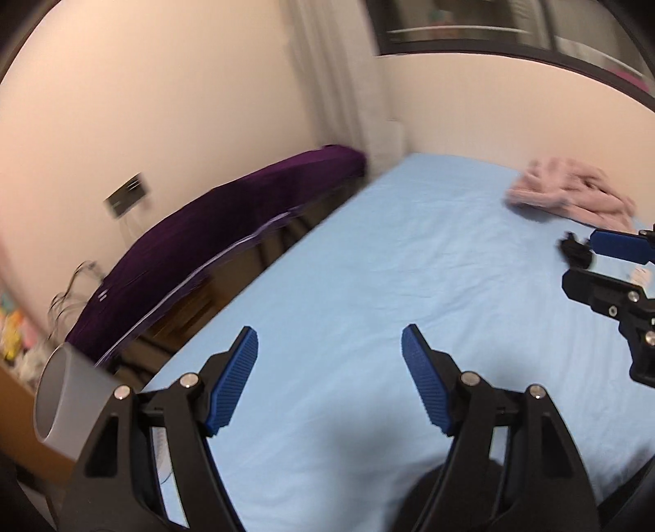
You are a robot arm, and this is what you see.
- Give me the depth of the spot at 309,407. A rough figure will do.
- 393 mm
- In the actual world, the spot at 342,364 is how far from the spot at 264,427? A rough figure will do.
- 193 mm
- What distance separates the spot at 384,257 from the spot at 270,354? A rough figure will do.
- 355 mm
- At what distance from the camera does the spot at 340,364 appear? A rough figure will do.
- 443 mm
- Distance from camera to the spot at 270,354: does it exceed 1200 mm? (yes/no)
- no
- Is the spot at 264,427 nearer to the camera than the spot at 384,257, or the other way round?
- the spot at 264,427
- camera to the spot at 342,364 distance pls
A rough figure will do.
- 443 mm
